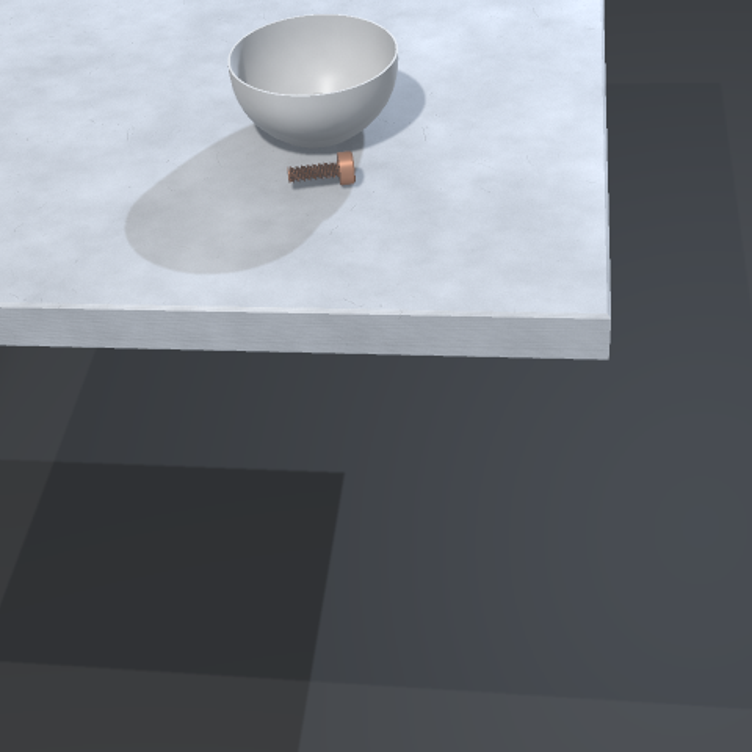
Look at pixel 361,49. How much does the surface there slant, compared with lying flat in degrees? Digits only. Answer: 75
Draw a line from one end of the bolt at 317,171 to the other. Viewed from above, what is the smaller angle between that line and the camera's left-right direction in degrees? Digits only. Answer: 8
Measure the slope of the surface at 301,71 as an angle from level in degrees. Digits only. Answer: 56
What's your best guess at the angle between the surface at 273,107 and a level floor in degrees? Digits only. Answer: 85
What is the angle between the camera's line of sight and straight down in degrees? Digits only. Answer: 50
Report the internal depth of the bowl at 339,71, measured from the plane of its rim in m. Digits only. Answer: 0.044
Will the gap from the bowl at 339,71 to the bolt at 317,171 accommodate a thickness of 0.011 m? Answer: Yes
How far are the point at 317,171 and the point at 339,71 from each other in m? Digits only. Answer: 0.108
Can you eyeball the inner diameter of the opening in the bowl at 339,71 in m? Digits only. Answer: 0.098
